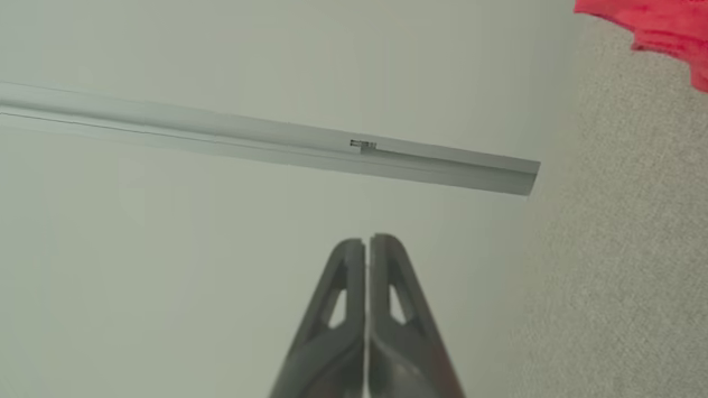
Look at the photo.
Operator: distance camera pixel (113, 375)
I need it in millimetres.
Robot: 920mm
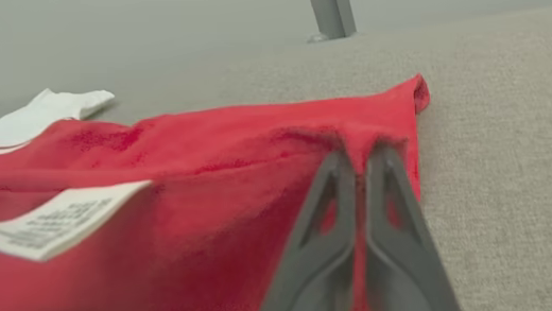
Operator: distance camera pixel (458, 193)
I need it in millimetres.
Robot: 243mm
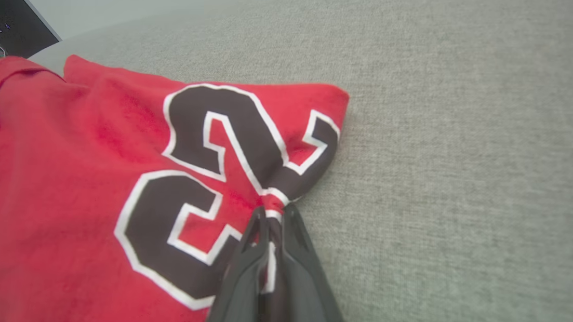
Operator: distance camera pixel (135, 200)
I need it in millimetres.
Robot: 85mm
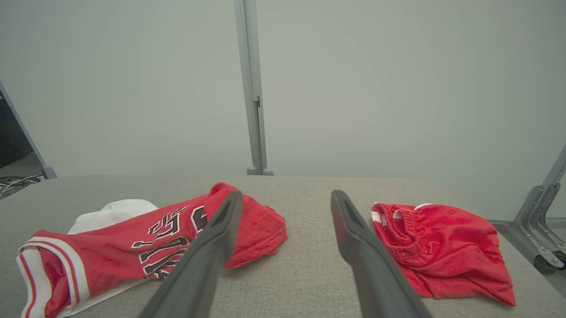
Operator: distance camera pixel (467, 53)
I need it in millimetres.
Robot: 583mm
